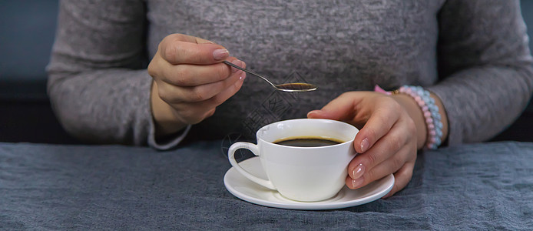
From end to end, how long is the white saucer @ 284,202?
about 13.4 cm
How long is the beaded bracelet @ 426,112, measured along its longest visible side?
about 6.9 cm
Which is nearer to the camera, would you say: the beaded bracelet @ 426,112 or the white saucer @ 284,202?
the white saucer
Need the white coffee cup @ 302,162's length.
about 10.4 cm
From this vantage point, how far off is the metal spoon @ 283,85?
about 61.4 cm
